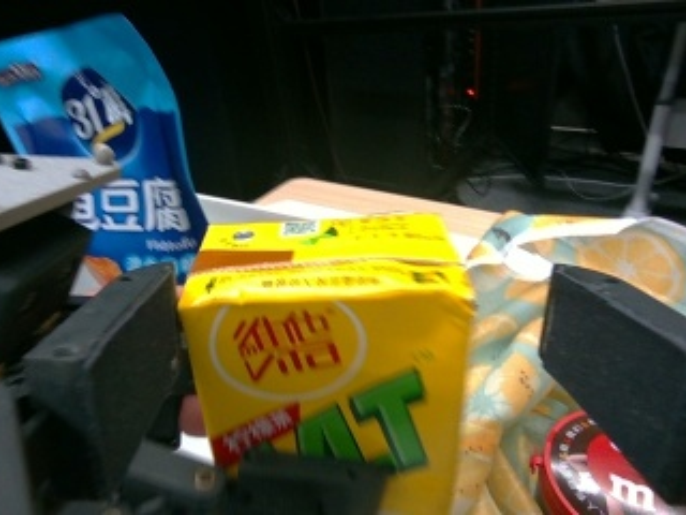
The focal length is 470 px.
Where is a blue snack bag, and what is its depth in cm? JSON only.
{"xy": [71, 80], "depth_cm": 30.0}
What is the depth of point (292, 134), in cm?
154.4
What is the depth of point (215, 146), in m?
1.592
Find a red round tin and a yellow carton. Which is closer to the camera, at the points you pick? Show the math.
Red round tin: at (588, 481), depth ≈ 18.6 cm
Yellow carton: at (326, 305), depth ≈ 8.3 cm
Comparison: 8.3 < 18.6
Answer: yellow carton
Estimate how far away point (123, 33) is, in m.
0.271
